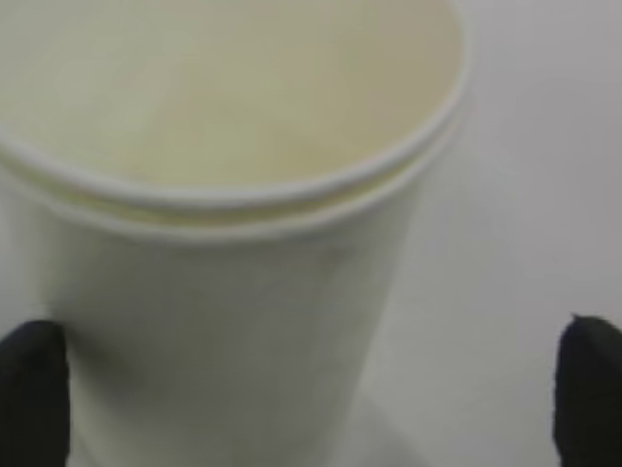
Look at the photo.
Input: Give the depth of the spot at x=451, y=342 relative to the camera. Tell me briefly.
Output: 7.3 inches.
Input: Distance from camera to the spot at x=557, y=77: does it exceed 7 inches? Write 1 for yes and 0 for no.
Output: 1
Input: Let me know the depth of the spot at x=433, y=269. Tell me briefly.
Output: The spot at x=433, y=269 sits about 7.9 inches away.
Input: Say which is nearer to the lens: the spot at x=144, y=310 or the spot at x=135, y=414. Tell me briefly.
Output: Should be the spot at x=144, y=310.
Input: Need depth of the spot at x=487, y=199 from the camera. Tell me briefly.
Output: Its depth is about 8.6 inches.
